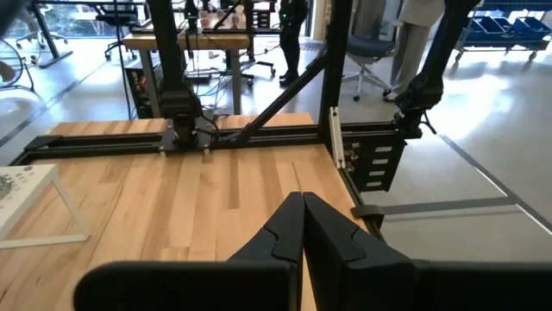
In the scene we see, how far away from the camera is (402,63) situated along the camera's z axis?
3.092m

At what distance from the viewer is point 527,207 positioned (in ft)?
6.139

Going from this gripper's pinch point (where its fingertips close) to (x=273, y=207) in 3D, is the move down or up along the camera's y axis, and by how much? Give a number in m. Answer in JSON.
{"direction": "down", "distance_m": 0.083}

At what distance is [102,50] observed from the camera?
14.938 ft

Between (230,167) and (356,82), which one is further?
(356,82)

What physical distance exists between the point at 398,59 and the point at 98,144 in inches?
126.18

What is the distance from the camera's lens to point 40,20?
13.176 feet

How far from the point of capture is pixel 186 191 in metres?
0.617

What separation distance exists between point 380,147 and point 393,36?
3.211 meters

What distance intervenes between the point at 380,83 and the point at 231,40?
231.5cm

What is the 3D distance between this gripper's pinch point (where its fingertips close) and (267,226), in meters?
0.036

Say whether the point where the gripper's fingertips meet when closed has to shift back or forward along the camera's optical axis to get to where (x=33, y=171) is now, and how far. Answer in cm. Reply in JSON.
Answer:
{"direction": "forward", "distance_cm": 29.4}

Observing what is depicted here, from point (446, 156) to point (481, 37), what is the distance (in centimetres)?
356.0

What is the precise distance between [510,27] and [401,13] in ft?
11.185

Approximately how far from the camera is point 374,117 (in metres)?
2.936

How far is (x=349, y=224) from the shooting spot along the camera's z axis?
77mm

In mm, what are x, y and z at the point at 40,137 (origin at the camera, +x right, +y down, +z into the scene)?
(-645, -56, 749)

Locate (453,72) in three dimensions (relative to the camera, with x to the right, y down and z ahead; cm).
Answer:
(270.9, -131.8, 427.9)

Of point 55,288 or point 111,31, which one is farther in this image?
point 111,31

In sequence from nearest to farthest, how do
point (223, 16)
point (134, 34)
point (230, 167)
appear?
point (230, 167), point (134, 34), point (223, 16)

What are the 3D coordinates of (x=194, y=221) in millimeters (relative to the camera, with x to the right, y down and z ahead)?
(-162, 123, 542)

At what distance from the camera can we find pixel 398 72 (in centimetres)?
318.8

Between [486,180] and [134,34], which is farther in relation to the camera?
[486,180]

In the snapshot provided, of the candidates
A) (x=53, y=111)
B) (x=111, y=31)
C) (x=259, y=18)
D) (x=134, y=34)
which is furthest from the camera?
(x=111, y=31)

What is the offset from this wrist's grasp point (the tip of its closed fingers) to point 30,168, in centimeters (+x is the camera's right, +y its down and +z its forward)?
(-37.6, -0.3, 29.9)

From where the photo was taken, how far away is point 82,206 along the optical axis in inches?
22.45

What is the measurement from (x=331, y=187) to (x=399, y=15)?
9.531 feet
